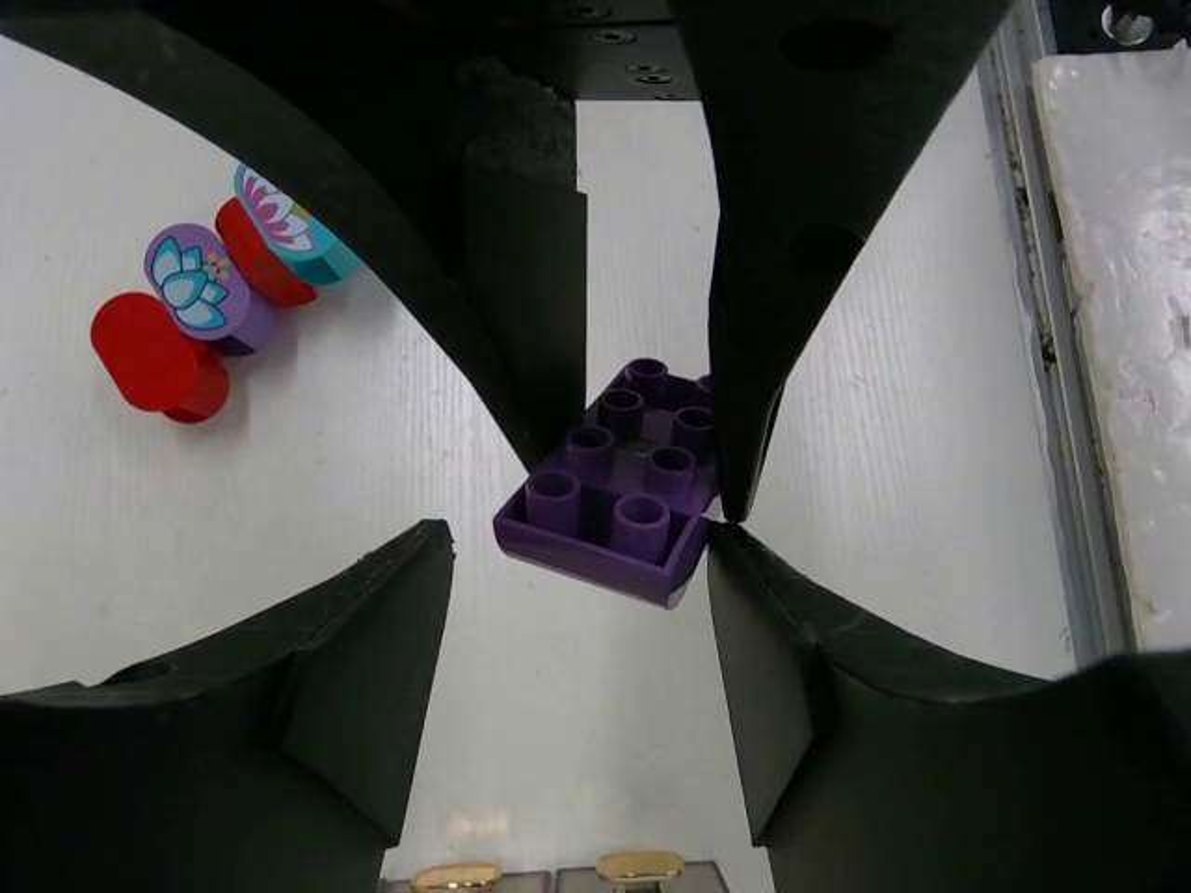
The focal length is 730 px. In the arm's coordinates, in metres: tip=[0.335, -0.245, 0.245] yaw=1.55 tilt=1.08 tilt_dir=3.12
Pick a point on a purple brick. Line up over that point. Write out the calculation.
Purple brick: pixel (609, 510)
Going straight down, the gripper lands at: (572, 536)
Error right in the picture ≈ 0.008 m
Error up in the picture ≈ 0.003 m
Picture right, in the arm's axes = (cos(yaw), sin(yaw)) = (cos(1.55), sin(1.55)) = (0.021, 1.000)
Picture up, in the arm's axes = (-sin(yaw), cos(yaw)) = (-1.000, 0.021)
Move = error right × picture right + error up × picture up = 0.008 × (0.021, 1.000) + 0.003 × (-1.000, 0.021) = (-0.003, 0.008) m
New position = tip + move = (0.335, -0.245) + (-0.003, 0.008) = (0.332, -0.237) m
Length of the move = √((-0.003)² + 0.008²) = 0.009 m
Lined up to begin with (within 0.02 m)? 0.009 < 0.02, so yes
